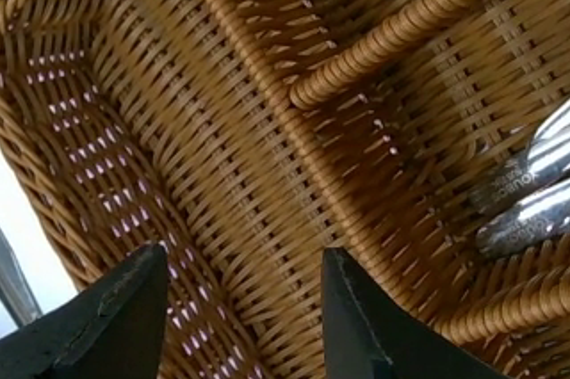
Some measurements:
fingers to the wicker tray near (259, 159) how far 6 inches
